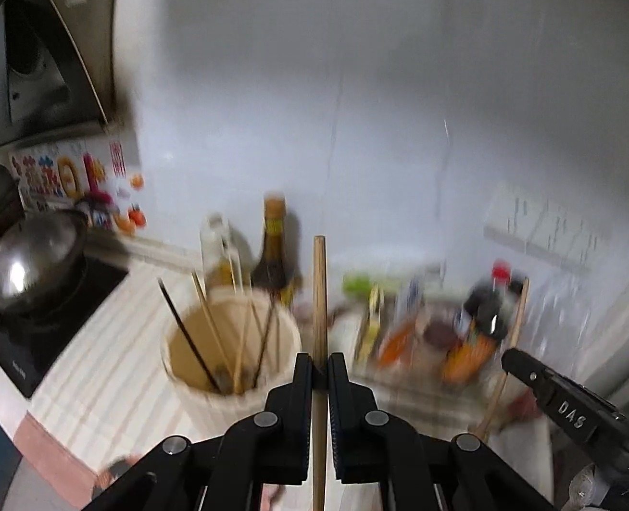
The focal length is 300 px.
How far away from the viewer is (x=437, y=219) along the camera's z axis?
44.3 centimetres

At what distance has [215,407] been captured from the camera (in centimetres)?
22.9

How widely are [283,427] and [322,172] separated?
16.60 inches

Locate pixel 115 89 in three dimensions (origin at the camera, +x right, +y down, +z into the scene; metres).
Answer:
(-0.399, -0.349, 0.430)

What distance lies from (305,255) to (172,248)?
1.076 ft

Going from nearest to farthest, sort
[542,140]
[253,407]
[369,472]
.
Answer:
1. [369,472]
2. [253,407]
3. [542,140]

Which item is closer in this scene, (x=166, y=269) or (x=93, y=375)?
(x=93, y=375)

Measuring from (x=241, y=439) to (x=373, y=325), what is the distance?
37.6 centimetres

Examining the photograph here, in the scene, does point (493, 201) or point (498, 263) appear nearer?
point (493, 201)

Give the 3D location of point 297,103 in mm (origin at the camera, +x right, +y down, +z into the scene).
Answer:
(-25, -227, 398)

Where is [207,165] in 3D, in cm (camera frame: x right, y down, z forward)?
(-19.2, -16.6, 49.6)

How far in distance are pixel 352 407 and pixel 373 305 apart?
1.145 ft

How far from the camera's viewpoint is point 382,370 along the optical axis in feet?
1.533

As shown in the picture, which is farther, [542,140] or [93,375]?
[93,375]

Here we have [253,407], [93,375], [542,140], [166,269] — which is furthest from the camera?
[166,269]

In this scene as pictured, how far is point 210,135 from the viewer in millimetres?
459

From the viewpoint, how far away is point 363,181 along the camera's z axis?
444 millimetres

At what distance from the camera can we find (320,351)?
0.130 metres

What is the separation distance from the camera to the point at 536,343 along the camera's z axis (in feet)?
1.099

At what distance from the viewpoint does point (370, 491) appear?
1.041 ft

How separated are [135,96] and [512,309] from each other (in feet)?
2.445

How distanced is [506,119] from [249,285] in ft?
1.709

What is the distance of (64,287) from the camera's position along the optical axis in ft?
1.480
